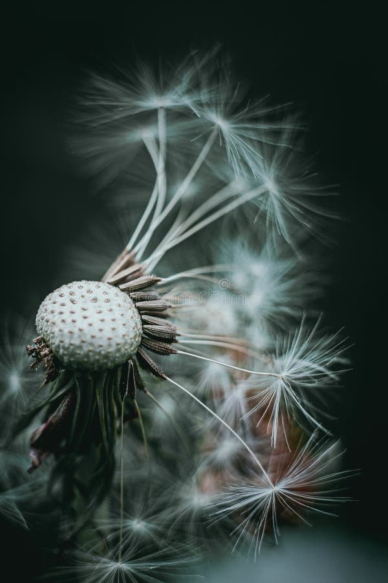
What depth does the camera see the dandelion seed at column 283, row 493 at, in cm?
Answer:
It's 5.7 cm away.
